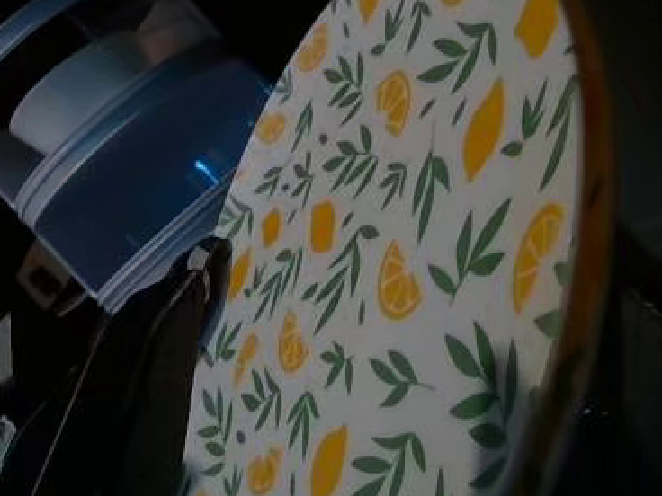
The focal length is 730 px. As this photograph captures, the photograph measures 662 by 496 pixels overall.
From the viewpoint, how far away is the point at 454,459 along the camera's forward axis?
0.125m

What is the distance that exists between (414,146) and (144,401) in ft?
0.337

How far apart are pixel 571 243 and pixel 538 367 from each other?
0.019 m

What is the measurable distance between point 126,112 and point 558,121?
0.374m

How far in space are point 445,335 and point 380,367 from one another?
0.072 ft

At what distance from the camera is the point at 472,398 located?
0.126 m

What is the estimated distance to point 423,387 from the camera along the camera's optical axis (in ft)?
0.457

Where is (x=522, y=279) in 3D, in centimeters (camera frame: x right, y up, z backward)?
(3.2, -0.5, -12.1)

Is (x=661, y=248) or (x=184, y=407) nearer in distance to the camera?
(x=184, y=407)

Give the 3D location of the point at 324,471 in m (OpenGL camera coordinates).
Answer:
(-0.001, -0.048, -0.160)

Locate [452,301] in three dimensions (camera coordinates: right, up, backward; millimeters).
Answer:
(23, -10, -139)

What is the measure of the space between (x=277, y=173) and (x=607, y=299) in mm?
144

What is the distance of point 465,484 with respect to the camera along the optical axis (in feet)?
0.394

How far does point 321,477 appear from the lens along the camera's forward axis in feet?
0.528

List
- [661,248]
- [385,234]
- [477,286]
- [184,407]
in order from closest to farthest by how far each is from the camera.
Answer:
[184,407] → [477,286] → [385,234] → [661,248]

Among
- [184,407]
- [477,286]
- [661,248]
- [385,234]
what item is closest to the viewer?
[184,407]

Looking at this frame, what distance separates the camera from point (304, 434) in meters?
0.172

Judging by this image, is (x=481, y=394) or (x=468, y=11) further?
(x=468, y=11)

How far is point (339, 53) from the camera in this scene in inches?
8.71

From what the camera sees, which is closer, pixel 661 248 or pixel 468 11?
pixel 468 11

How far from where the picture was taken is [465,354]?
13.1cm

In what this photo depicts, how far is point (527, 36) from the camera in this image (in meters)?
0.137

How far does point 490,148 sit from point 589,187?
0.030 meters
